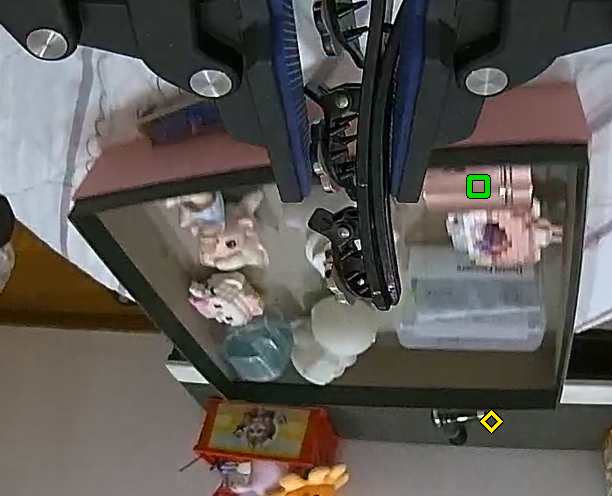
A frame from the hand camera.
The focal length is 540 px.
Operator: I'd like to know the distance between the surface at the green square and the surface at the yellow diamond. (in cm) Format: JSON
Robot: {"estimate_cm": 111.5}
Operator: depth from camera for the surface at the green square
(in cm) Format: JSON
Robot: {"estimate_cm": 23.6}
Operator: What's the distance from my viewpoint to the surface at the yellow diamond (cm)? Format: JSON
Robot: {"estimate_cm": 119.1}
